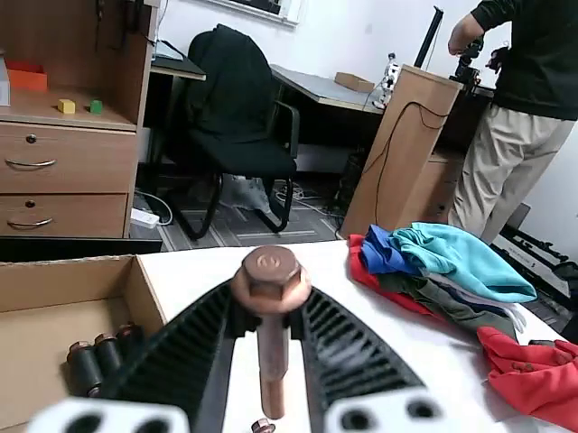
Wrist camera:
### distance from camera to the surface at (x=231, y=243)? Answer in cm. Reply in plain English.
Looking through the camera, the surface at (x=231, y=243) is about 169.4 cm away.

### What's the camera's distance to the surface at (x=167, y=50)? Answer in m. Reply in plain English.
The depth of the surface at (x=167, y=50) is 1.520 m.

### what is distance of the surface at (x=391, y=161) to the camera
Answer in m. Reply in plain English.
The camera is separated from the surface at (x=391, y=161) by 1.709 m.

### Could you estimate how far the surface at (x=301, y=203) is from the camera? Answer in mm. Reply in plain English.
From the lens, the surface at (x=301, y=203) is about 2224 mm away.

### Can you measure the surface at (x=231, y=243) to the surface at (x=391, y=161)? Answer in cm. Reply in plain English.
The surface at (x=391, y=161) lies at a distance from the surface at (x=231, y=243) of about 74.7 cm.

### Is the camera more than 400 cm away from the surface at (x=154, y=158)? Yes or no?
no

